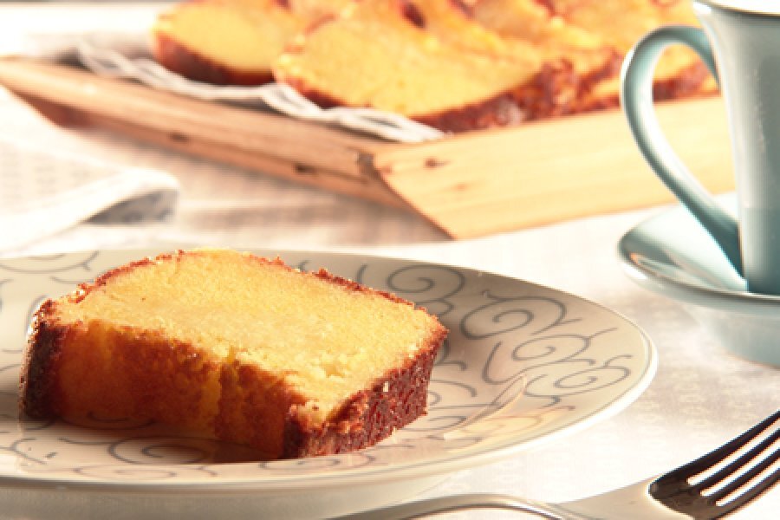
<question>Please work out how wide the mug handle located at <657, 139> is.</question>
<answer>28 mm.</answer>
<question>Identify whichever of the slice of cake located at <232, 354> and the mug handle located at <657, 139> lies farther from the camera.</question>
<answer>The mug handle.</answer>
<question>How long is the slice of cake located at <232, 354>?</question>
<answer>87 mm.</answer>
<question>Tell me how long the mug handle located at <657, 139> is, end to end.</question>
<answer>67 mm.</answer>
